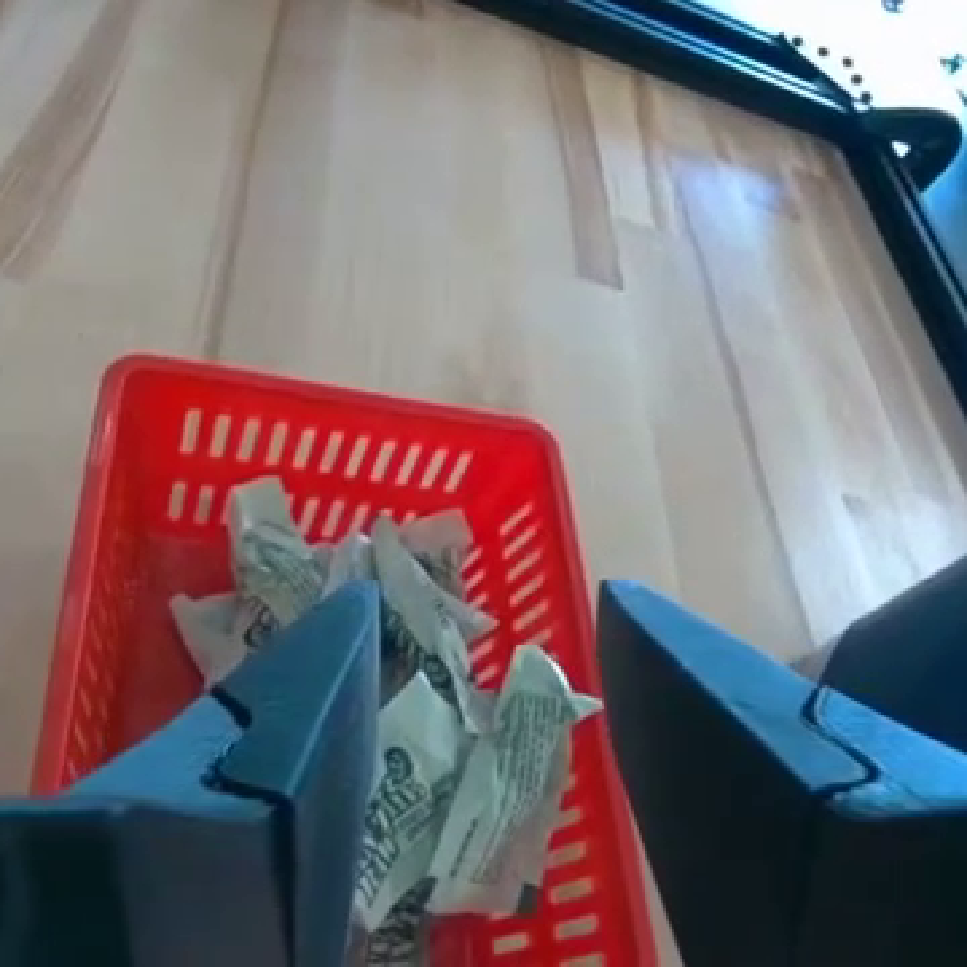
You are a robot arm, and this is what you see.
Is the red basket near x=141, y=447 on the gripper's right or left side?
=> left
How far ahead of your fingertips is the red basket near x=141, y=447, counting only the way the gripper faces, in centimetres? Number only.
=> 10.2
